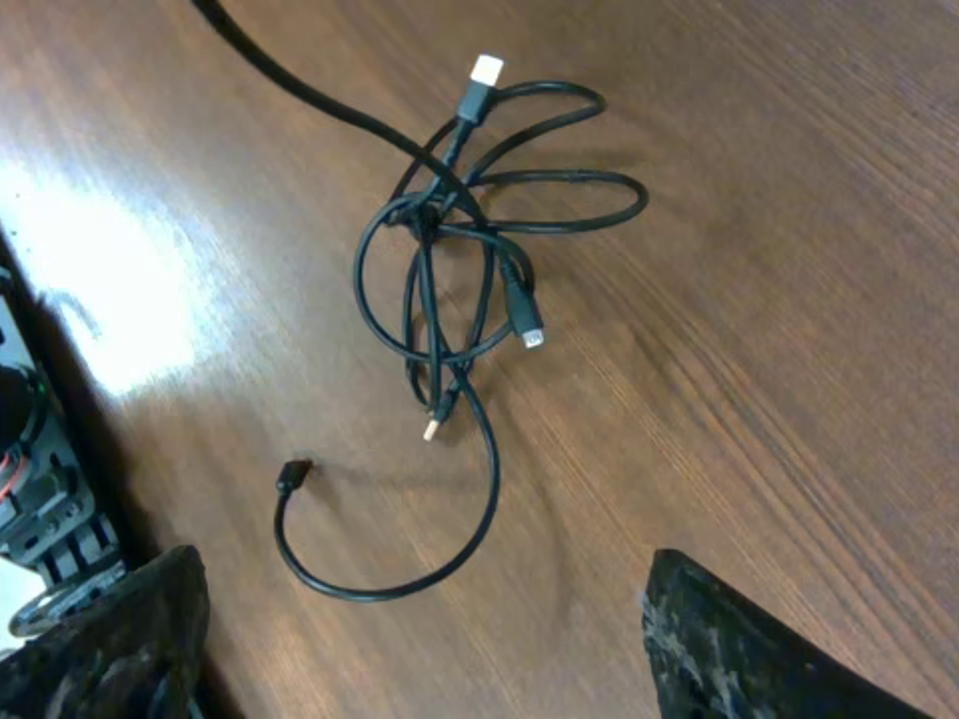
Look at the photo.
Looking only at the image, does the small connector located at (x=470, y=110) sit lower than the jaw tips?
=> No
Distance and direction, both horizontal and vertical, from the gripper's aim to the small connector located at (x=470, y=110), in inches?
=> Right 0.9 in, up 1.7 in
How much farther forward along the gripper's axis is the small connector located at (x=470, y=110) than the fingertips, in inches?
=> 14.0 in
